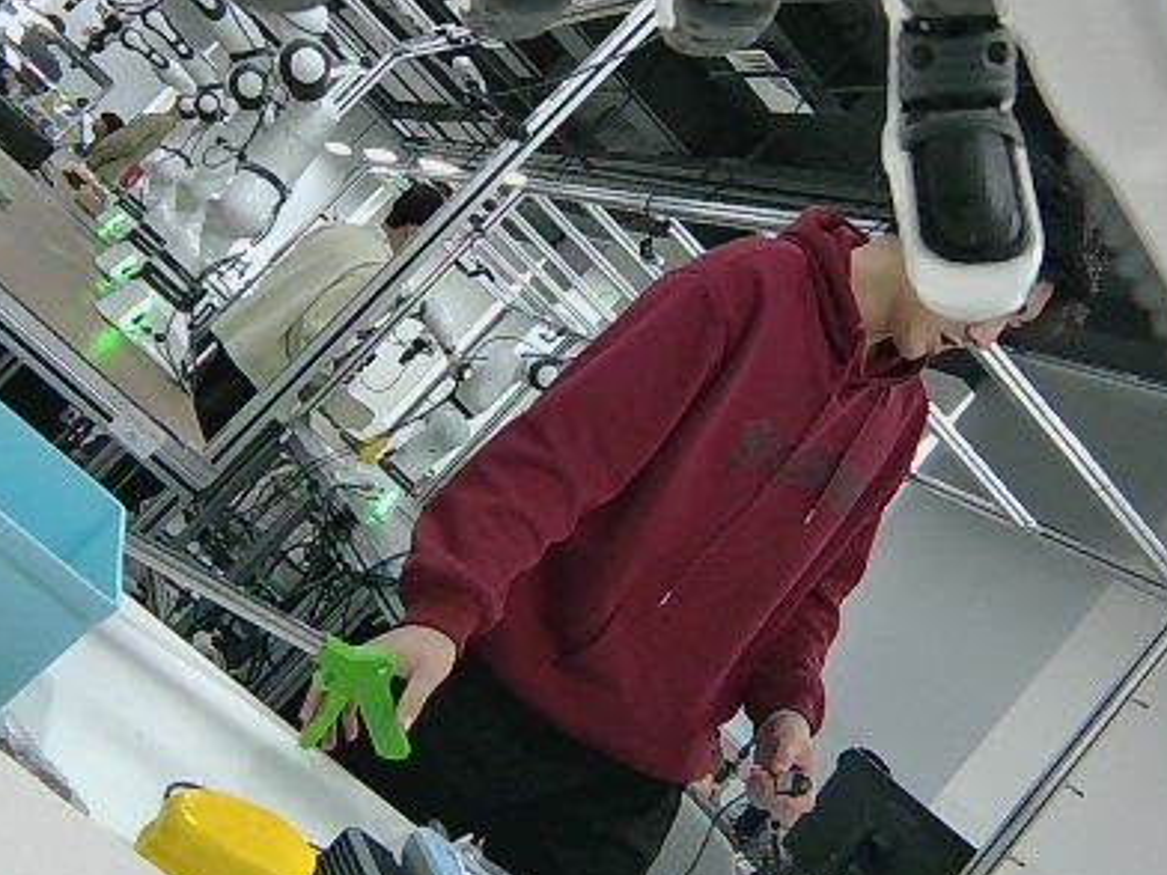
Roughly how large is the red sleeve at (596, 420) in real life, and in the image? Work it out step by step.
True size ≈ 47.4 cm
Endpoints: (407, 618), (713, 298)
Size in the image = √((713 - 407)² + (618 - 298)²) = 443 px
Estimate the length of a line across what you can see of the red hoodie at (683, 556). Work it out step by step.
True size ≈ 56.0 cm
Endpoints: (530, 706), (895, 351)
Size in the image = √((895 - 530)² + (706 - 351)²) = 509 px
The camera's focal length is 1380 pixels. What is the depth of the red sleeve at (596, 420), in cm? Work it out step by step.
Depth = focal length × true size / size in the image = 1380 × 47.4 / 443 = 147.7 cm
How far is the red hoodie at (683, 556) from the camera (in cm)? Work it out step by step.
Depth = focal length × true size / size in the image = 1380 × 56.0 / 509 = 151.8 cm
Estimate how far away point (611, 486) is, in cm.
146.2
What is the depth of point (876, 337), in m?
1.52
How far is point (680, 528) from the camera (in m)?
1.49
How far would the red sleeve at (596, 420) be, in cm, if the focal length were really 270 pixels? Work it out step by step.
Depth = focal length × true size / size in the image = 270 × 47.4 / 443 = 28.9 cm
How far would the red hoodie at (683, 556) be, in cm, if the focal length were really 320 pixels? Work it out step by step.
Depth = focal length × true size / size in the image = 320 × 56.0 / 509 = 35.2 cm
